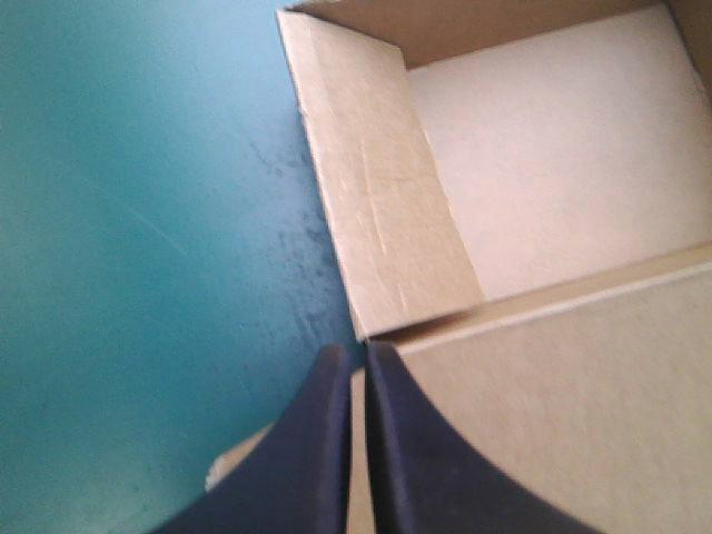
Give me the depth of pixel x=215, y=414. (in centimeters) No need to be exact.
Depth: 35cm.
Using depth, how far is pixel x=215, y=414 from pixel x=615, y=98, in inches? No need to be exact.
My estimate is 13in.
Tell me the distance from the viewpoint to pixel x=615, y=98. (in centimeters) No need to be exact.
Looks like 38cm.
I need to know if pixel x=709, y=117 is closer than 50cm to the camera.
Yep.
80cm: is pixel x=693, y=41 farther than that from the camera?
Nope.
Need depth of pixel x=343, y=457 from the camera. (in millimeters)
Pixel x=343, y=457 sits about 89mm away.
